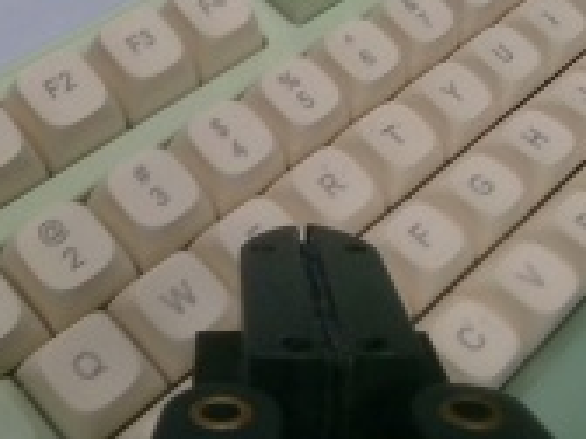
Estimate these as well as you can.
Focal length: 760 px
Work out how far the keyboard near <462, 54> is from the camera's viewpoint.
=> about 173 mm
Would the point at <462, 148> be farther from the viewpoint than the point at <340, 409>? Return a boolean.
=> true
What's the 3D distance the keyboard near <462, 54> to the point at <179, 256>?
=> about 83 mm
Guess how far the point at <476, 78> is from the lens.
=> about 168 mm
